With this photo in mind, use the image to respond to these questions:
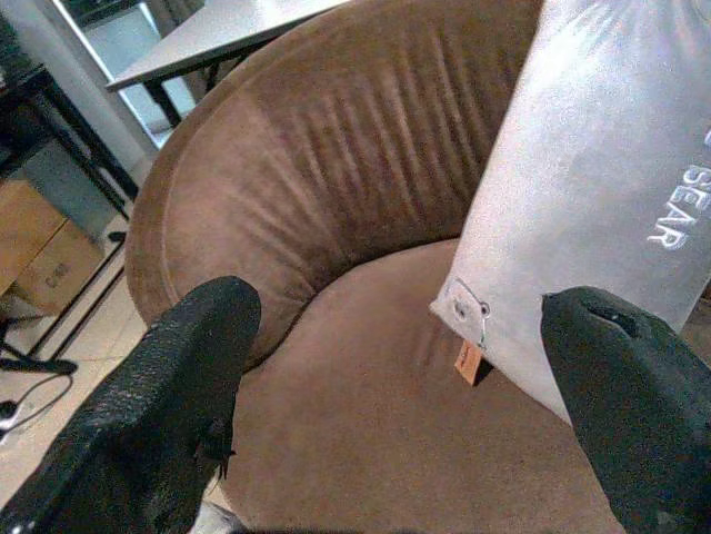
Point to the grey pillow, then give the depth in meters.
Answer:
[622,146], 0.349 meters

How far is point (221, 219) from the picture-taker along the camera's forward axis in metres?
0.645

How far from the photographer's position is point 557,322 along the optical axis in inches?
3.73

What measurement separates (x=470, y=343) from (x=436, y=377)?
63 mm

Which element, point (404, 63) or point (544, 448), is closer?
point (544, 448)

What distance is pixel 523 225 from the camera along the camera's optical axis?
42.2 centimetres

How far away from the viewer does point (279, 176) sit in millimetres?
691

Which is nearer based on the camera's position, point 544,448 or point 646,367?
point 646,367

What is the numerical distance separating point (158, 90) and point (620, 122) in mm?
908

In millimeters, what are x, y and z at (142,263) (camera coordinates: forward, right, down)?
(609, -297, -7)

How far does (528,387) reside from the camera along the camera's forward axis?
1.567 feet

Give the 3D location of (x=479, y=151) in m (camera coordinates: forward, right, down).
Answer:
(0.669, 0.176, -0.173)

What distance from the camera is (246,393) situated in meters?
0.668

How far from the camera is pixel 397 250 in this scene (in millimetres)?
789

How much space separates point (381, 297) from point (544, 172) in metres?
0.358

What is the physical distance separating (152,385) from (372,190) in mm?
670

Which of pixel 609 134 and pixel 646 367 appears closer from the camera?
pixel 646 367

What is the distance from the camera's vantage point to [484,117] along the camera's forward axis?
645mm
